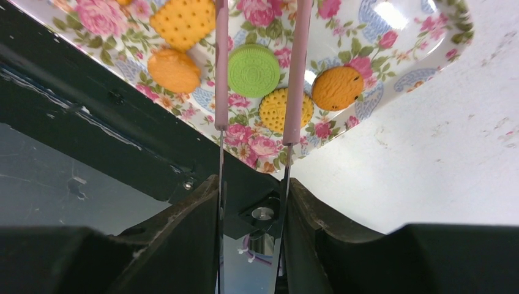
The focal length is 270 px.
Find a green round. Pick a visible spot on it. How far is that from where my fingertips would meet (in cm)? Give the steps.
Where the fingertips would meet: pixel (252, 179), depth ≈ 14.9 cm
Green round: pixel (253, 70), depth ≈ 21.0 cm
Forward = object depth - fingertip depth = 21.0 - 14.9 = 6.1 cm
Right of the fingertips ≈ -0.1 cm
Down from the fingertips ≈ -7.8 cm
Straight-line distance = √(forward² + right² + down²) = √(6.1² + (-0.1)² + (-7.8)²) = 9.9 cm
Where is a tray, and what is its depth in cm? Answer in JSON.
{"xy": [399, 39], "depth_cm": 20.1}
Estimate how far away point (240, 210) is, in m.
0.37
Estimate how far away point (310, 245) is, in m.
0.07
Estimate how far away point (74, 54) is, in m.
0.22
